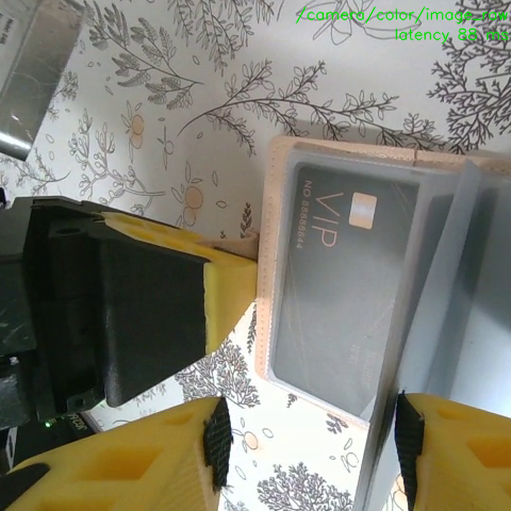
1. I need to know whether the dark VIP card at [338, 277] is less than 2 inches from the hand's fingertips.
no
